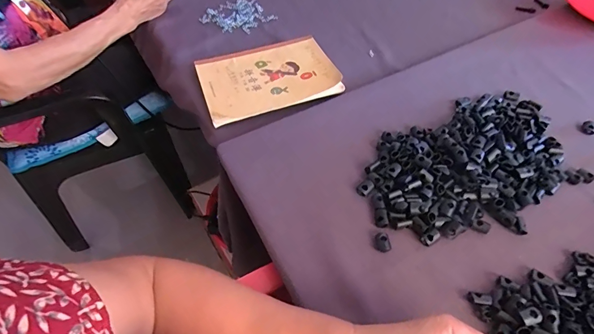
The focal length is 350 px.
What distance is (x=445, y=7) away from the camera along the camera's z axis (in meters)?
0.730

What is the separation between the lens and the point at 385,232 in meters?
0.392

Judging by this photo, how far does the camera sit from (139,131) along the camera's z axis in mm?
749

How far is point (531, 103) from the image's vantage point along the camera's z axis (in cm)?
51.4

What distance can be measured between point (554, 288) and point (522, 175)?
0.440 feet

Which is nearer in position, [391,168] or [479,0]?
[391,168]

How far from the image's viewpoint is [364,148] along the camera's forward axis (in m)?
0.463

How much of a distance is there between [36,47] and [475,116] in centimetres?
62.9

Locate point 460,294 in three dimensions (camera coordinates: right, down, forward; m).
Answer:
(0.167, 0.131, 0.357)

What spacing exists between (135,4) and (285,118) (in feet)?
1.247

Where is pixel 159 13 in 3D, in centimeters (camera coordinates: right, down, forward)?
(-27.0, -30.3, 68.5)

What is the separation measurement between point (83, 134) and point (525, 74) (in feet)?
2.733

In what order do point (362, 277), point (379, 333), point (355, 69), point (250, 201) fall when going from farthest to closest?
1. point (355, 69)
2. point (250, 201)
3. point (362, 277)
4. point (379, 333)

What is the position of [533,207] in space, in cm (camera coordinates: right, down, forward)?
(28.2, 4.9, 41.5)

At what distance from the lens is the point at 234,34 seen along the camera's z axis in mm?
659

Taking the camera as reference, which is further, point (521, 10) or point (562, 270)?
point (521, 10)

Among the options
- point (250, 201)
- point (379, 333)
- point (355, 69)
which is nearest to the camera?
point (379, 333)

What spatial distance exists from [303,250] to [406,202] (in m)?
0.132

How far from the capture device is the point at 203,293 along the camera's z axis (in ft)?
1.022

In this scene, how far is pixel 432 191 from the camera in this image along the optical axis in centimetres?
41.3

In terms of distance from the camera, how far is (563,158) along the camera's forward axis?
45.7 centimetres

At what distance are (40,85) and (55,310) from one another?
0.490 metres
